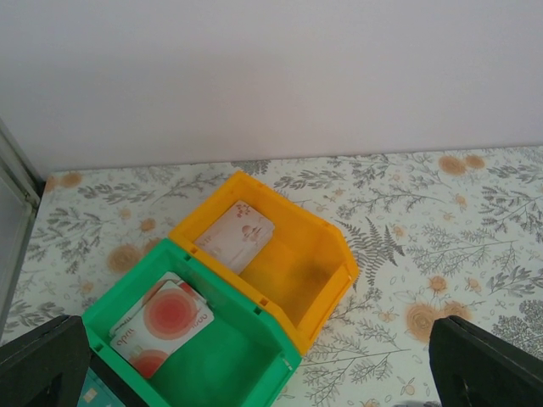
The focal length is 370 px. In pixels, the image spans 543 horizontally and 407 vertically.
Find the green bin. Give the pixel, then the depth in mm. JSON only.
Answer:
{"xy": [239, 360], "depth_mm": 388}

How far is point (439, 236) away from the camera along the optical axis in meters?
0.498

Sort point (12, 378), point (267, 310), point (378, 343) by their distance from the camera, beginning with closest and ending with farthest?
point (12, 378), point (267, 310), point (378, 343)

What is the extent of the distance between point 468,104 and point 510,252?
0.208m

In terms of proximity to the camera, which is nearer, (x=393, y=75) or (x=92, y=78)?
(x=92, y=78)

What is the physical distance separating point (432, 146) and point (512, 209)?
14.3 centimetres

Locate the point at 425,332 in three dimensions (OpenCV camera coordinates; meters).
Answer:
(0.173, 0.146, 0.421)

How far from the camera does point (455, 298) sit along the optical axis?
17.64 inches

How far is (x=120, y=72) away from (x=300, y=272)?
0.316 meters

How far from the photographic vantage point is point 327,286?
1.300 feet

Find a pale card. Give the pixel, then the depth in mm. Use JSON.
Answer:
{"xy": [235, 235], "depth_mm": 427}

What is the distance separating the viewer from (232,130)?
0.504m

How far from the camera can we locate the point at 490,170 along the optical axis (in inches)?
22.70

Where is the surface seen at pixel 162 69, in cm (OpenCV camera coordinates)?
(-12.6, -15.3, 41.4)

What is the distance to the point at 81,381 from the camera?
0.091m

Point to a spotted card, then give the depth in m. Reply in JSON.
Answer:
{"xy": [162, 318], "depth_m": 0.366}

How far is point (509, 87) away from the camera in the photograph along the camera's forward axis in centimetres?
50.8

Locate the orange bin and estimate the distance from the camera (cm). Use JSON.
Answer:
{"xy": [299, 271], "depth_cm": 45.2}

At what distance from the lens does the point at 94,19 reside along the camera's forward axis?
1.167 ft

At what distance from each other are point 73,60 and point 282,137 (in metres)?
0.278

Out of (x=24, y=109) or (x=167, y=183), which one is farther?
(x=167, y=183)
